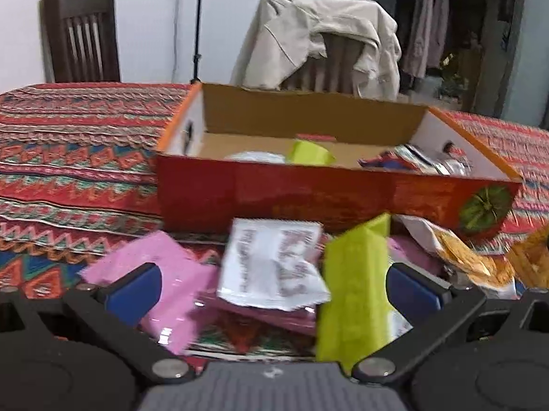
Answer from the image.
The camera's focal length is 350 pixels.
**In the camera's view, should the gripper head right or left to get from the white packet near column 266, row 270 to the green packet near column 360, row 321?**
right

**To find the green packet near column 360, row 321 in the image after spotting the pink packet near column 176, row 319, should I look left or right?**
right

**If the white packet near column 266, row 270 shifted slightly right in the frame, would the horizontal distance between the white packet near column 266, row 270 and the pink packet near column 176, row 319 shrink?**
no

